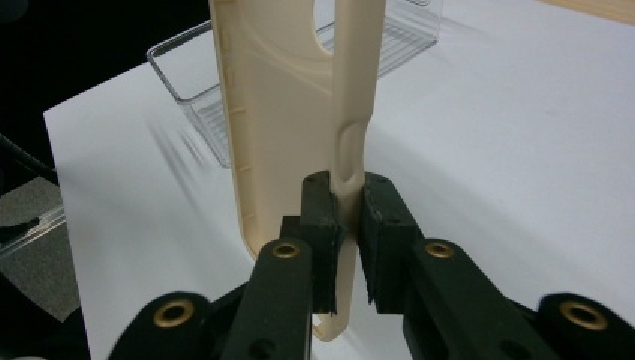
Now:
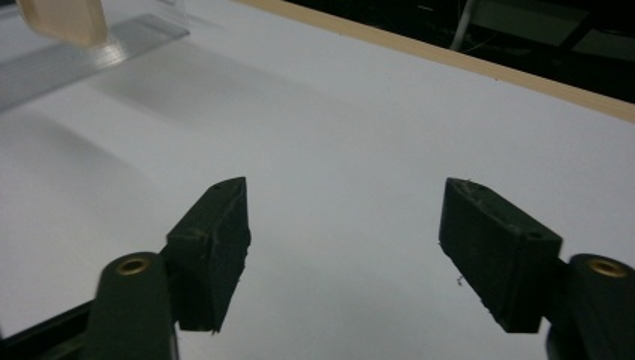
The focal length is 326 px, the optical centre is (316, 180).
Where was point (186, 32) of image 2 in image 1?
[434, 40]
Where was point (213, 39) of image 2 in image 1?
[471, 51]
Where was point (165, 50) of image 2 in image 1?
[412, 68]
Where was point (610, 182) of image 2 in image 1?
out of view
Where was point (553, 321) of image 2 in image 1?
on the gripper
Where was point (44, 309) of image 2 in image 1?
out of view
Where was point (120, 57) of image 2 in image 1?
hidden
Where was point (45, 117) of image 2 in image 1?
hidden
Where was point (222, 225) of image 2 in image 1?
on the gripper
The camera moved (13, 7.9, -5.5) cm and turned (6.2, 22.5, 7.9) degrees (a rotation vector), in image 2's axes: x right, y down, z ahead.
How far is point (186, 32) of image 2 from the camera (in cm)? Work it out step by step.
Same point in image 1: (434, 40)
Lens distortion: small
Without the rotation = (434, 40) rotated by (-6.2, -22.5, -7.9) degrees = (284, 81)
Shift in x = 284 - 186 = 98 px
Pixels from centre = 284 - 316 = -32 px
Depth = (focal length * move right - pixels from centre * move ahead) / shift = (326 * 13 - (-32) * (-5.5)) / 98 = (4238 - 176) / 98 = 4062 / 98 = 41.4 cm
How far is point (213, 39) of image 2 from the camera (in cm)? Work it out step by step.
Same point in image 1: (471, 51)
Lens distortion: small
Without the rotation = (471, 51) rotated by (-6.2, -22.5, -7.9) degrees = (316, 90)
Shift in x = 316 - 213 = 103 px
Pixels from centre = 316 - 316 = 0 px
Depth = (focal length * move right - pixels from centre * move ahead) / shift = (326 * 13 - 0 * (-5.5)) / 103 = (4238 - 0) / 103 = 4238 / 103 = 41.1 cm
